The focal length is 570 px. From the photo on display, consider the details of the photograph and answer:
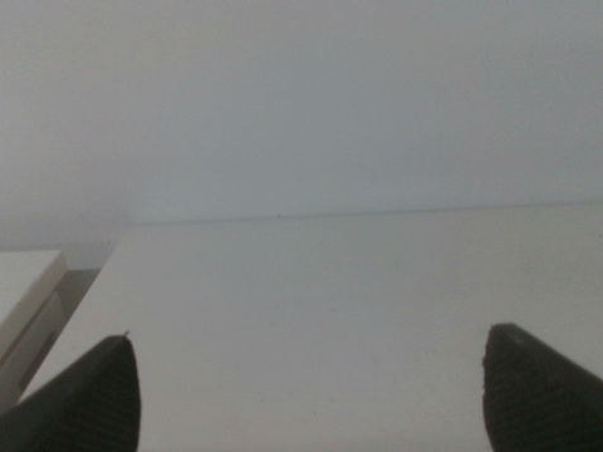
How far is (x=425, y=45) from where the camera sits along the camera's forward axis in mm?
572

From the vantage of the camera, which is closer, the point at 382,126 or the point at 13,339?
the point at 13,339

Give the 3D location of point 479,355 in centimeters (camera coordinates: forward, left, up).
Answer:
(40.7, -12.7, -9.3)

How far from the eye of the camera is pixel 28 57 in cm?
57.5

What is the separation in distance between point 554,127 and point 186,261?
0.414m

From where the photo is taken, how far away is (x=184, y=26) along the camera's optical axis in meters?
0.563

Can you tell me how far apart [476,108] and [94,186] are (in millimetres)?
424

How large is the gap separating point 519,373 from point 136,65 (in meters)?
0.555

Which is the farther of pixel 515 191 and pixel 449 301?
pixel 515 191

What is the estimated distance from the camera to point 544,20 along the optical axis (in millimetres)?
568

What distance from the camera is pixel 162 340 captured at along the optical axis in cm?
44.3

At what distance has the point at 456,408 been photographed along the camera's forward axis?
0.361m

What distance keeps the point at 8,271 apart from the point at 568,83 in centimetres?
59.6

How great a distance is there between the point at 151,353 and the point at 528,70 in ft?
1.505

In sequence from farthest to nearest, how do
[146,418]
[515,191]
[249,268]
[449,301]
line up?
1. [515,191]
2. [249,268]
3. [449,301]
4. [146,418]

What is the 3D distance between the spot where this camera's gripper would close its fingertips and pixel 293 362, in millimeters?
301

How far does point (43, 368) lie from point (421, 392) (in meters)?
0.277

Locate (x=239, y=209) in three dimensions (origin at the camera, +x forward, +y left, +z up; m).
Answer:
(0.644, 0.071, 0.019)

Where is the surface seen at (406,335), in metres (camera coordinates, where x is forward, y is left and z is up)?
(0.434, -0.080, -0.084)

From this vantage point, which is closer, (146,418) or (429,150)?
(146,418)

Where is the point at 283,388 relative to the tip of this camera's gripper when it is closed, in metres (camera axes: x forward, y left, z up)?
(0.268, 0.016, -0.082)

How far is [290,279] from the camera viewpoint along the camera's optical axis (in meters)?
0.524

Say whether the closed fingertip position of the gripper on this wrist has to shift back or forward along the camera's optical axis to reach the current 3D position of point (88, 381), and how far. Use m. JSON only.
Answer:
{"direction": "back", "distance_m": 0.024}

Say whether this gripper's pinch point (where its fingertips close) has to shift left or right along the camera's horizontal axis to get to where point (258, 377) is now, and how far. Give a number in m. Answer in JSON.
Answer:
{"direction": "left", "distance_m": 0.034}

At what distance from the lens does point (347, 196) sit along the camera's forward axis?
639 millimetres

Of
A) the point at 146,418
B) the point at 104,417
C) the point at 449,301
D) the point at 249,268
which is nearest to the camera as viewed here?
the point at 104,417

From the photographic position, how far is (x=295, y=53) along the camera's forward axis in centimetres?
57.4
